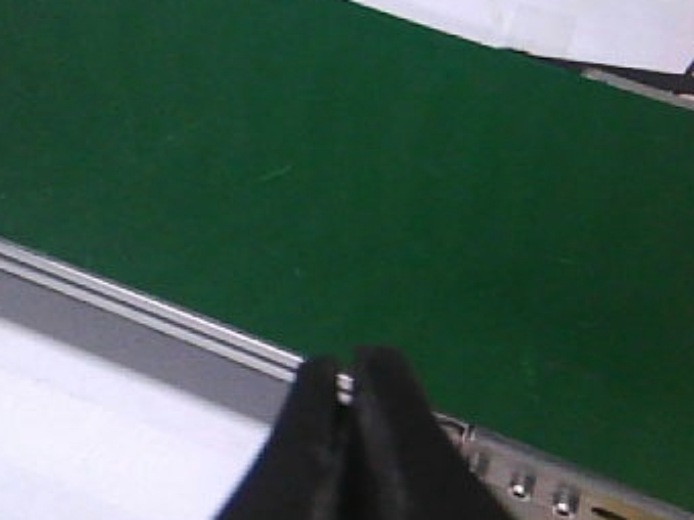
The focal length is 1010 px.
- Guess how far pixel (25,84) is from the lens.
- 14.2 inches.
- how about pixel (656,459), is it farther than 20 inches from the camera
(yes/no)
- No.
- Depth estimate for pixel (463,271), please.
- 13.3 inches.
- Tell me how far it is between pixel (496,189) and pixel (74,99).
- 6.1 inches.
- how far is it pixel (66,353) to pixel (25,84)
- 4.0 inches.
